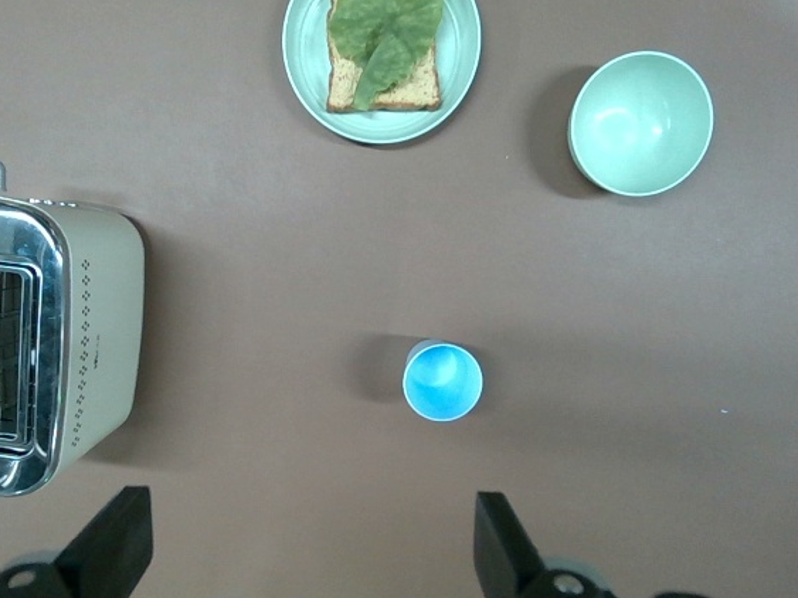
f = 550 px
measured depth of the light-blue cup at pixel <444, 377>: 24 inches.
the green bowl at pixel <642, 115> vs the toaster at pixel <47, 272> closest: The toaster.
line length the green bowl at pixel <642, 115> to the toaster at pixel <47, 272>: 23 inches.
range to the plate at pixel <305, 48>: 22 inches.
